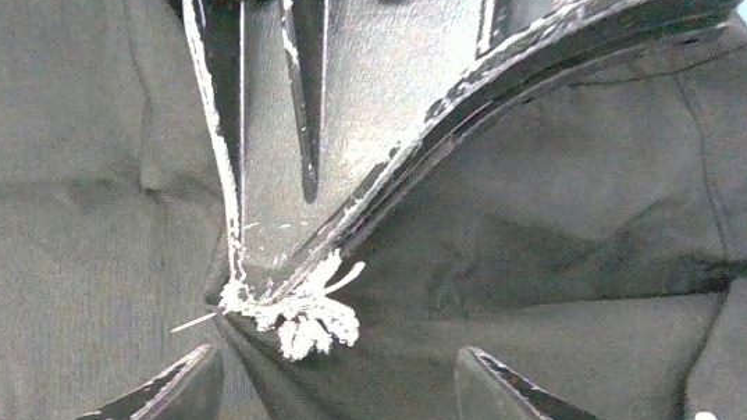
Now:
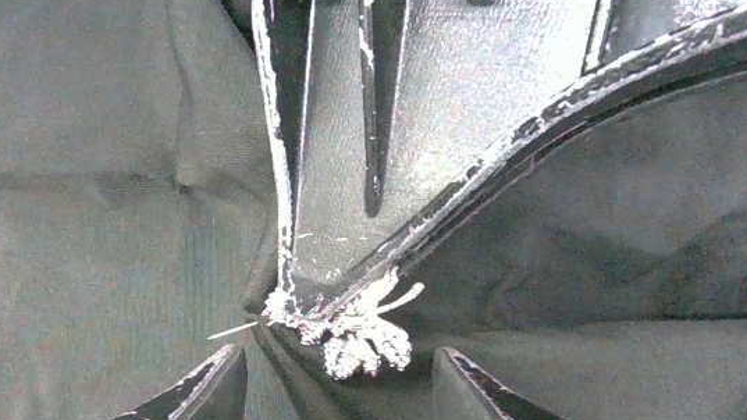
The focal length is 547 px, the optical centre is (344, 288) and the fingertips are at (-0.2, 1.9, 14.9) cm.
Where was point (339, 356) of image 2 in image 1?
[293, 339]
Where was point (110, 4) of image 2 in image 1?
[74, 20]
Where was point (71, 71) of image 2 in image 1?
[39, 84]
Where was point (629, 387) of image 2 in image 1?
[571, 362]
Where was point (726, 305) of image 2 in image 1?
[656, 285]
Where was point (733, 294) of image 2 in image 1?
[662, 275]
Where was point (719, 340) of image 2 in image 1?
[650, 316]
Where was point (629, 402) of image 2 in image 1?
[571, 376]
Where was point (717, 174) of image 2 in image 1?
[643, 165]
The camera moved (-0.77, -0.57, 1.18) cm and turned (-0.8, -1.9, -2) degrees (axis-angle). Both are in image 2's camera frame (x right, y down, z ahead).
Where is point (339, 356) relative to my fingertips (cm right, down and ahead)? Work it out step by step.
In image 1: (293, 339)
Lens distortion: small
With the camera's turn undone = (293, 339) rotated by (0.8, 1.9, 2) degrees = (310, 330)
Parallax in x = 310 - 339 = -29 px
Pixels from centre = 310 - 344 = -34 px
Depth = (focal length · move right - pixels from centre · move ahead) / parallax = (547 · (-0.77) - (-34) · 1.18) / (-29) = (-421.19 - (-40.12)) / (-29) = -381.07 / (-29) = 13.1 cm
Right of the camera = (x - centre x) · depth / focal length = (339 - 344) · 13.1 / 547 = -0.1 cm
Down from the camera = (y - centre y) · depth / focal length = (356 - 288) · 13.1 / 547 = 1.6 cm
Offset = (right, down, depth) - fingertips = (-0.1, 1.6, 13.1) - (-0.2, 1.9, 14.9) = (0.1, -0.3, -1.8) cm
Between the fingers? maybe
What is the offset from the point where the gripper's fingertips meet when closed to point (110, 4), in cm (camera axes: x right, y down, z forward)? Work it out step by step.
In image 1: (74, 20)
Lens distortion: small
With the camera's turn undone = (74, 20) rotated by (0.8, 1.9, 2) degrees = (104, 6)
Parallax in x = 104 - 110 = -6 px, too small to triangulate
Estimated depth ≈ 20.7 cm
Right of the camera ≈ -9.0 cm
Down from the camera ≈ -10.9 cm
Offset = (right, down, depth) - fingertips = (-9.0, -10.9, 20.7) - (-0.2, 1.9, 14.9) = (-8.8, -12.8, 5.8) cm
Between the fingers? no
